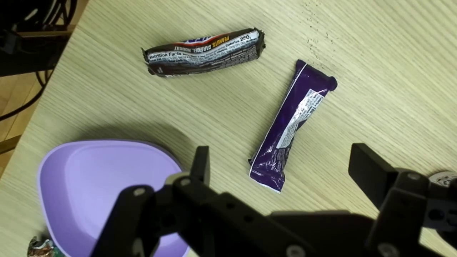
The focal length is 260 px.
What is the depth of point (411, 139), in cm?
29.7
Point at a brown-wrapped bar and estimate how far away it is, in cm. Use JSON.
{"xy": [203, 53], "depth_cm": 26.6}
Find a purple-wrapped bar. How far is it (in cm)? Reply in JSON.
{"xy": [285, 132], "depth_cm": 27.6}
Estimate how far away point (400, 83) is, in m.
0.280
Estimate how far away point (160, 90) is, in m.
0.298
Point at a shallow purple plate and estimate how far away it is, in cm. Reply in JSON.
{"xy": [103, 186], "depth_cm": 34.0}
